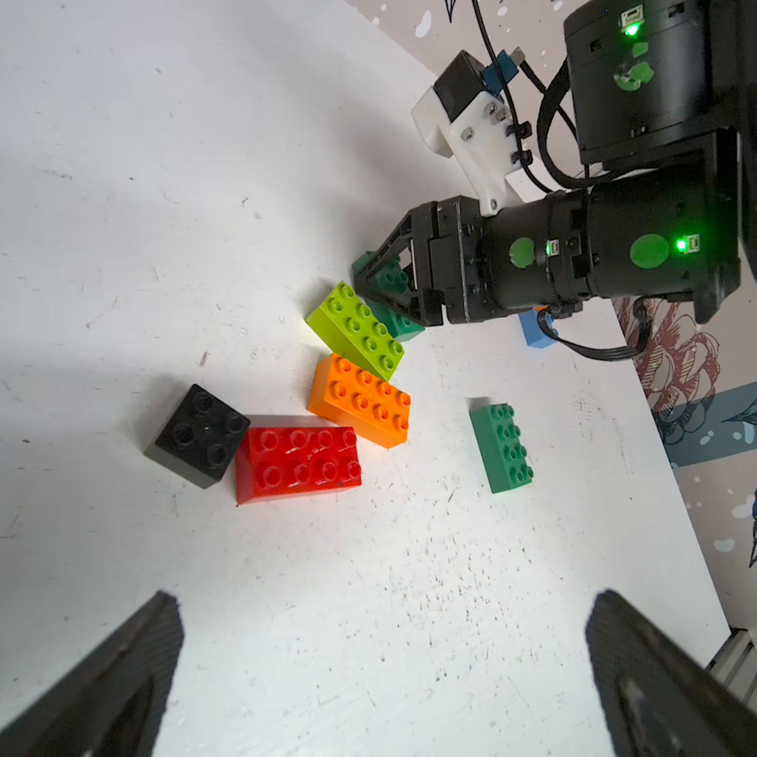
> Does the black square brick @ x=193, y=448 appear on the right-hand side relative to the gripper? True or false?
False
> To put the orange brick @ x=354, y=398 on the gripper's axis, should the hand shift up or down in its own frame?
Down
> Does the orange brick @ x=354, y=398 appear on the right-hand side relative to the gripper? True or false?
False
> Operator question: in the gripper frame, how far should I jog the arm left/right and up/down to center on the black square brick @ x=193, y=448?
Left: 8.2 centimetres and down: 2.3 centimetres
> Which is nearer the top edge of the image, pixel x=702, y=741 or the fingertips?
The fingertips
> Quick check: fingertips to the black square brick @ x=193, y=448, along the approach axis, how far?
8.8 centimetres
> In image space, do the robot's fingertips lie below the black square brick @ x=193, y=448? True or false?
True
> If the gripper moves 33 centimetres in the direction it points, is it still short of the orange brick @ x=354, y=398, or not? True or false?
False
